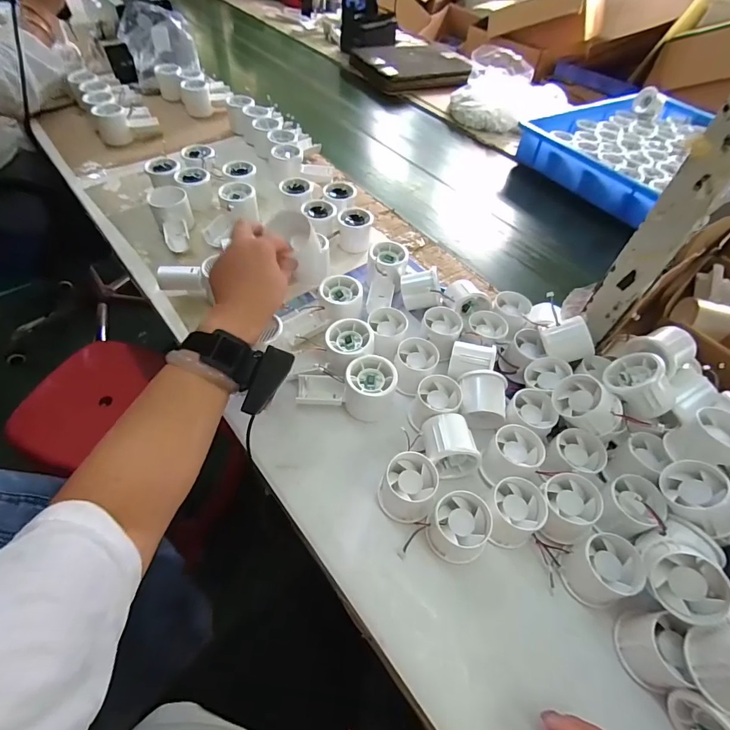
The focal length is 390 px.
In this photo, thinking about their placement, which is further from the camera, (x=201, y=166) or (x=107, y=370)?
(x=107, y=370)

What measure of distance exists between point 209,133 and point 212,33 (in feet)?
3.892

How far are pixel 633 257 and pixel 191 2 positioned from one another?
2.126m

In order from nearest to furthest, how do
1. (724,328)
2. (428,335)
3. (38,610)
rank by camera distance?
(38,610), (428,335), (724,328)

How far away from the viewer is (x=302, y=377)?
0.470 metres

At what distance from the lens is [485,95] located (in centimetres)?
100.2

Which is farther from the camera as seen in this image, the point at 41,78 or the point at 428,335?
the point at 41,78

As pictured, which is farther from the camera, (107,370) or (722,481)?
(107,370)

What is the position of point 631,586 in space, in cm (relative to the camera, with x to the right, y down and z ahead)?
(23.4, 19.4, 34.6)

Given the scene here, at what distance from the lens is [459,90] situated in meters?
1.026

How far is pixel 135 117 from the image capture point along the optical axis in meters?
0.805

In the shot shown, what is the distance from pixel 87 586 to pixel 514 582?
34.7 centimetres

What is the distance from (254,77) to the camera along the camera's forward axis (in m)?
1.824

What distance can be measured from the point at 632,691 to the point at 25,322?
1689mm

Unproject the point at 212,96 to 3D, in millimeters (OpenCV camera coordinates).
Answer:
(-345, -607, 893)

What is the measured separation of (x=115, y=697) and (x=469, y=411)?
0.666m

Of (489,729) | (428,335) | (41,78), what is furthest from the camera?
(41,78)

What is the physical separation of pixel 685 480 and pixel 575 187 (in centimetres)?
66.8

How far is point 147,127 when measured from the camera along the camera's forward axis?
821 millimetres

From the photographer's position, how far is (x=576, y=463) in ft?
1.358

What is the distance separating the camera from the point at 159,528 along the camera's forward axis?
32.8 cm

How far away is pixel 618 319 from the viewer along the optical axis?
466 millimetres

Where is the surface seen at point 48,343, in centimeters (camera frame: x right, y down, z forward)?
(-109.1, -7.3, 136.5)
